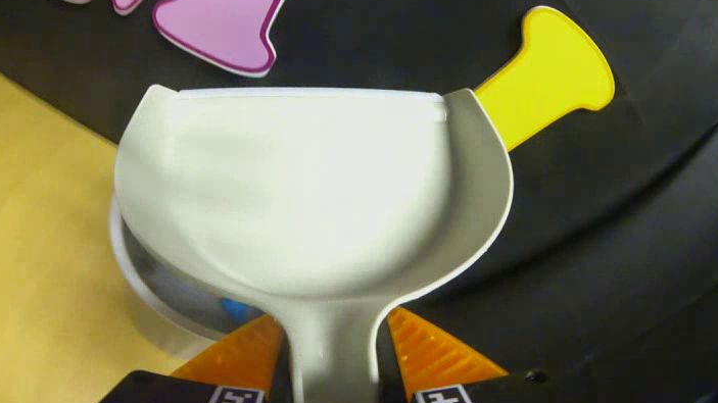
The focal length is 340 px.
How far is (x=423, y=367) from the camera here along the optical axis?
92 millimetres

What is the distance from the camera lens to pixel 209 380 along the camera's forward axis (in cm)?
7.9

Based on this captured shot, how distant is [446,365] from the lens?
92 mm

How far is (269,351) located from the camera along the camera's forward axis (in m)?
0.101

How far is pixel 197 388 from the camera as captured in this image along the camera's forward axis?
67 millimetres
